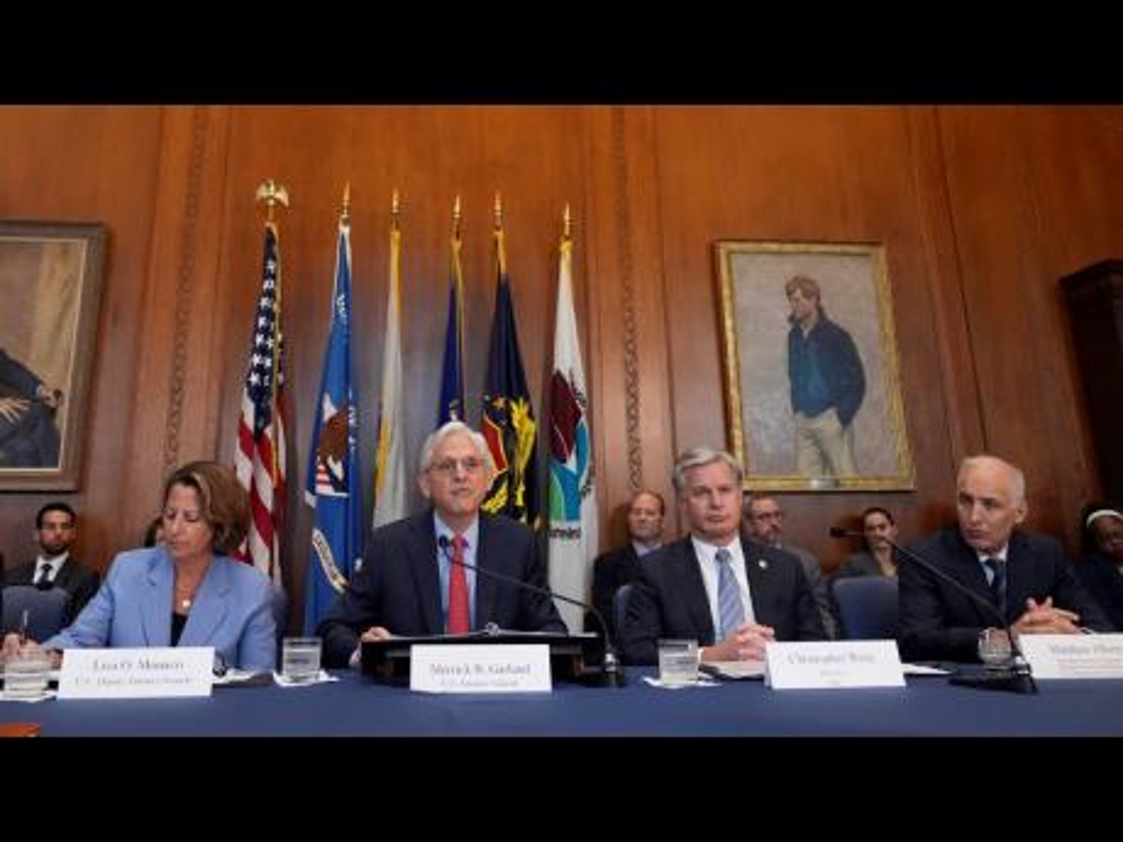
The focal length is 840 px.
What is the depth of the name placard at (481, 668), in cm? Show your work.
Edge pixels: (409, 668), (550, 668)
Actual size ≈ 27.4 cm
Apparent size = 550 - 409 = 141 px
Depth = focal length * actual size / apparent size = 840 * 27.4 / 141 = 163.2 cm
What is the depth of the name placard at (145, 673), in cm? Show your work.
Edge pixels: (58, 674), (213, 672)
Actual size ≈ 29.2 cm
Apparent size = sqrt((213 - 58)^2 + (674 - 672)^2) = 155 px
Depth = focal length * actual size / apparent size = 840 * 29.2 / 155 = 158.2 cm
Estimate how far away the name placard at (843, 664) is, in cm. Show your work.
Edge pixels: (765, 667), (902, 664)
Actual size ≈ 27.3 cm
Apparent size = sqrt((902 - 765)^2 + (667 - 664)^2) = 137 px
Depth = focal length * actual size / apparent size = 840 * 27.3 / 137 = 167.4 cm
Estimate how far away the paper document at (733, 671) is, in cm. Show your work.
Edge pixels: (700, 669), (765, 667)
Actual size ≈ 14.7 cm
Apparent size = sqrt((765 - 700)^2 + (669 - 667)^2) = 65 px
Depth = focal length * actual size / apparent size = 840 * 14.7 / 65 = 190.0 cm
